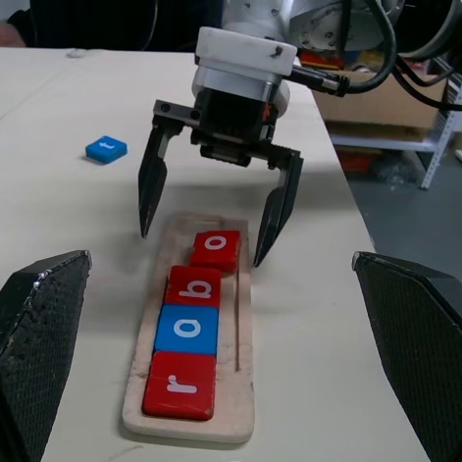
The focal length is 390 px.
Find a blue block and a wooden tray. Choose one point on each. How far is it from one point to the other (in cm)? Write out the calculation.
Blue block: at (188, 329), depth: about 21.8 cm
Wooden tray: at (231, 424), depth: about 18.6 cm
Difference in the image plane: about 4.4 cm
Depth difference = 21.8 - 18.6 = 3.2 cm
Distance = sqrt(difference in the image plane^2 + depth difference^2) = sqrt(4.4^2 + 3.2^2) = 5.4 cm
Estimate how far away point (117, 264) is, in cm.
27.7
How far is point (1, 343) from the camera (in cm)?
6.1
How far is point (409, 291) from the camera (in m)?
0.079
